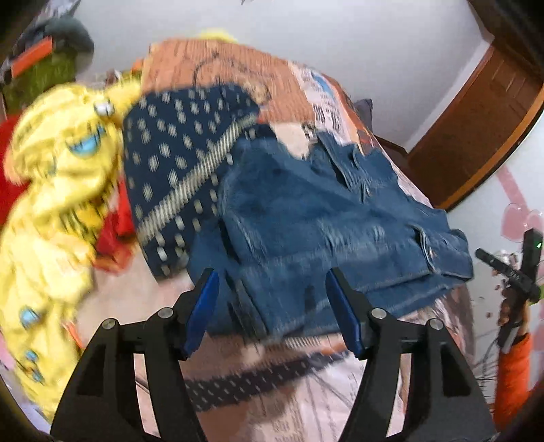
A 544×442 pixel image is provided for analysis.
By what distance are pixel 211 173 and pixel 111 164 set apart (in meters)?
0.165

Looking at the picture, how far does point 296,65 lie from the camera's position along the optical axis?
0.592m

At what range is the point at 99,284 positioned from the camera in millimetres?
183

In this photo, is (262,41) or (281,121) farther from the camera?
(262,41)

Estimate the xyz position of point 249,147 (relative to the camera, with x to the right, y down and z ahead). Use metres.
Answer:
(-0.027, -0.085, 0.237)

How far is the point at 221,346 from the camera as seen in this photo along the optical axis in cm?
17.3

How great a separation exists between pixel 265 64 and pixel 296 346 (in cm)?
69.1

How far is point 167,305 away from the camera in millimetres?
185

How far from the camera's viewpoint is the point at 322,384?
14.5 centimetres

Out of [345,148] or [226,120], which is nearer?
[226,120]

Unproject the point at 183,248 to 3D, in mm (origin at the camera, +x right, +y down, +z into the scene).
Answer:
(-90, 29, 196)

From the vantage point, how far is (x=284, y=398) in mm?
138

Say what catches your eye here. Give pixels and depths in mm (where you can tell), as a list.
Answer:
- navy dotted garment (176,159): 201 mm
- yellow garment (57,210)
- printed bedspread (305,390): 142 mm
- blue denim jacket (323,217): 247 mm

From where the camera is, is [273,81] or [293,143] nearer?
[293,143]

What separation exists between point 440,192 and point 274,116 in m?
1.945

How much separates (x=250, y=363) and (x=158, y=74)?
506mm

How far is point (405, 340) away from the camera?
0.185ft

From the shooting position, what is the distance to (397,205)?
1.150 feet
